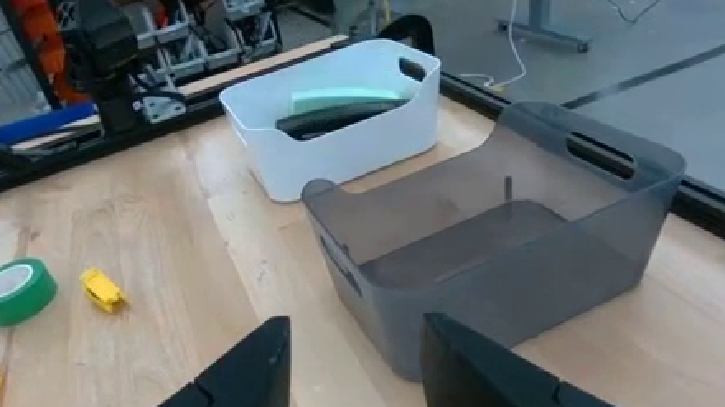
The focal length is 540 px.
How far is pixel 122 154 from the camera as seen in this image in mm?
663

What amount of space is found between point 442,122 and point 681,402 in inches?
14.47

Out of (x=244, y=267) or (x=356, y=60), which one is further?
(x=356, y=60)

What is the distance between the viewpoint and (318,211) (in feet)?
1.15

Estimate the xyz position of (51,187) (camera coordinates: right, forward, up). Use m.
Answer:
(-0.382, 0.617, 0.021)

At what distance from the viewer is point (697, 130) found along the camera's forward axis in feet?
7.05

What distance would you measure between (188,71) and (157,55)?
137 millimetres

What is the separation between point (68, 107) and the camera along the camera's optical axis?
227.0 centimetres

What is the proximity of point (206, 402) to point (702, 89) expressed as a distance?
2.79 metres

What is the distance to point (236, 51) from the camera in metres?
2.26

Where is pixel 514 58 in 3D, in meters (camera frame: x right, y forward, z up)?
(0.812, 3.054, 0.779)

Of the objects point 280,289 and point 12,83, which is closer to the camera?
point 280,289

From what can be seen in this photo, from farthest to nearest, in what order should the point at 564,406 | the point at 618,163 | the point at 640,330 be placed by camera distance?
1. the point at 618,163
2. the point at 640,330
3. the point at 564,406

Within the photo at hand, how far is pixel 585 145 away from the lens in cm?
38.9

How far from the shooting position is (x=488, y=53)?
319.1cm

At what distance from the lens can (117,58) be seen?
2.021ft

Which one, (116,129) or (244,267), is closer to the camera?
(244,267)

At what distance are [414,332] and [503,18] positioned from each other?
366.8 centimetres

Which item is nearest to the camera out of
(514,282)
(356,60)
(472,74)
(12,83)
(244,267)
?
(514,282)

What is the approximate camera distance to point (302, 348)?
0.34 metres

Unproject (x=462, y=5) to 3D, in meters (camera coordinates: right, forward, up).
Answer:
(0.695, 4.018, 1.408)

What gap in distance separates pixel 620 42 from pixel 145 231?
3.05m

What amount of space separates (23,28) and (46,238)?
221.0cm
